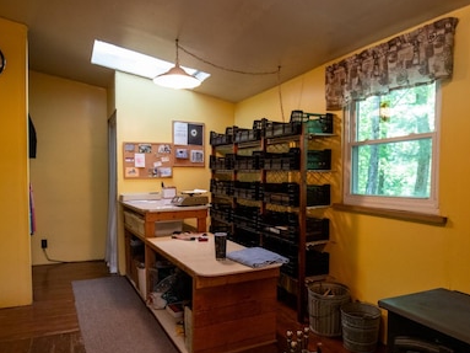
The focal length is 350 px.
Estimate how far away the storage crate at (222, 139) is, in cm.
433.6
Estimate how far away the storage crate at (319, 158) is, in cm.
301.8
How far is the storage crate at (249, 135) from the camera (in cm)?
371.5
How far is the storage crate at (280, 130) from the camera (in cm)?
310.6
